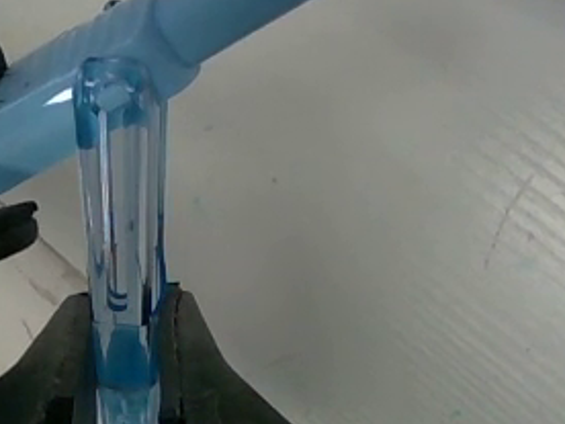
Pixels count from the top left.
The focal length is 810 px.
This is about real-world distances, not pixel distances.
straight-line distance the spot at pixel <375, 3> to the spot at pixel <330, 406> - 143 millimetres
distance camera to the spot at pixel <330, 406> - 295 millimetres
nearer the camera, the spot at pixel <375, 3> or the spot at pixel <62, 316> - The spot at pixel <62, 316>
the spot at pixel <136, 109> range from camera - 108 millimetres
the spot at pixel <428, 349> distance from viewpoint - 266 millimetres
camera-to-spot at pixel <283, 136> distance - 264 millimetres
